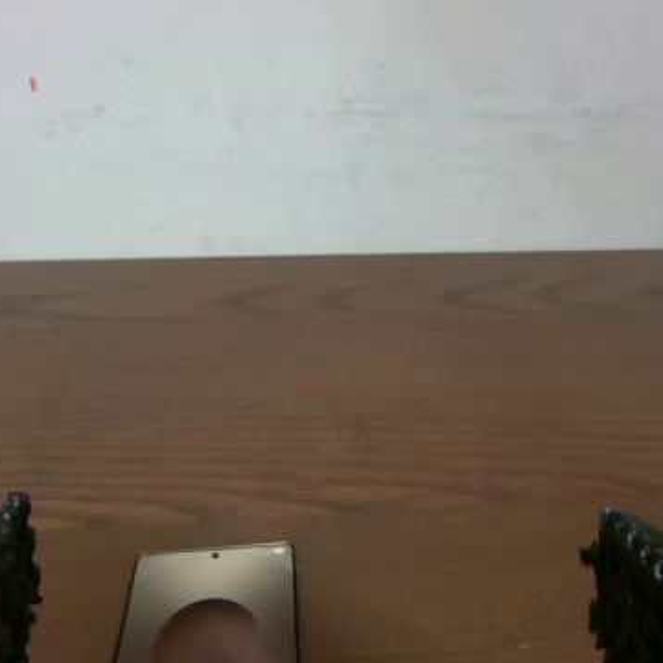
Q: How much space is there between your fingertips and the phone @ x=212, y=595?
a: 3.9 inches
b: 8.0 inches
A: b
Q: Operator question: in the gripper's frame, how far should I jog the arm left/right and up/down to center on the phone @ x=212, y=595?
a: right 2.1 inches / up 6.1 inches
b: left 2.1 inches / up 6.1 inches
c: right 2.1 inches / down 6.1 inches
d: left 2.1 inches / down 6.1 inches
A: d
